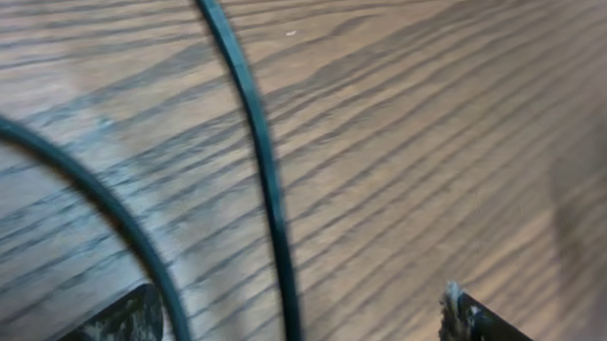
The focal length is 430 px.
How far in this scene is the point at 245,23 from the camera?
0.156m

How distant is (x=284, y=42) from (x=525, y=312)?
155 millimetres

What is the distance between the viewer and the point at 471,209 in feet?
0.622

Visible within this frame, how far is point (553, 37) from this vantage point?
0.281 metres

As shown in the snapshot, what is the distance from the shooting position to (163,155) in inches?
5.02

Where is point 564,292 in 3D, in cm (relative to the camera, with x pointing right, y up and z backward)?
(12.6, -5.9, -20.7)

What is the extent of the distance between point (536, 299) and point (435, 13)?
14.7 cm

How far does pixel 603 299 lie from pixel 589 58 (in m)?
0.172

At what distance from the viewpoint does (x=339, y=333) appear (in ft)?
0.460

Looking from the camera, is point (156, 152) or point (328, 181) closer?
point (156, 152)

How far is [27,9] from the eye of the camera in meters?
0.119

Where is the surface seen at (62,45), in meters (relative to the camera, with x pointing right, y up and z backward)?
(-0.069, 0.036, -0.122)

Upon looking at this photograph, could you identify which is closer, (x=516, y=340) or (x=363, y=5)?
(x=516, y=340)

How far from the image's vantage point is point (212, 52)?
14.6 cm

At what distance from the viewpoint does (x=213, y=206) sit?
0.430 feet

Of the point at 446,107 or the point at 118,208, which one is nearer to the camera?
the point at 118,208

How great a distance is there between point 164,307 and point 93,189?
37 mm

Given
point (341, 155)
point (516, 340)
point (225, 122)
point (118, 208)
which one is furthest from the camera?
point (341, 155)

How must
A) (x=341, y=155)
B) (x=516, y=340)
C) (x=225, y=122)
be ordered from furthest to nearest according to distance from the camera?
1. (x=341, y=155)
2. (x=225, y=122)
3. (x=516, y=340)

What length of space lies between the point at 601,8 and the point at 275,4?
1.032 ft

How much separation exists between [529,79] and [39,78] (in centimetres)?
24.6

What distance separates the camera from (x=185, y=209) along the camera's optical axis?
0.127 m

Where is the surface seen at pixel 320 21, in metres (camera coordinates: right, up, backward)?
(0.007, 0.062, -0.176)
